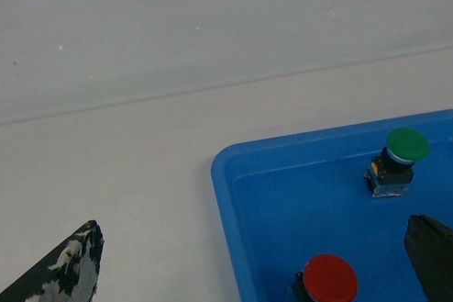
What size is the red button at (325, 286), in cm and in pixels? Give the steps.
Actual size ≈ 3.8 cm
Edges: (313, 299), (348, 263)
Apparent size = √((348 - 313)² + (299 - 263)²) = 50 px
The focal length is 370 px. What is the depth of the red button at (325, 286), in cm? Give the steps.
Depth = focal length · actual size / apparent size = 370 · 3.8 / 50 = 28.1 cm
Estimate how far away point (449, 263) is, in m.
0.086
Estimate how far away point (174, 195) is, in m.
0.402
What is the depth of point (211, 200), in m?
0.397
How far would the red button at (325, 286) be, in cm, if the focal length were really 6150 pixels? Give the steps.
Depth = focal length · actual size / apparent size = 6150 · 3.8 / 50 = 467.4 cm
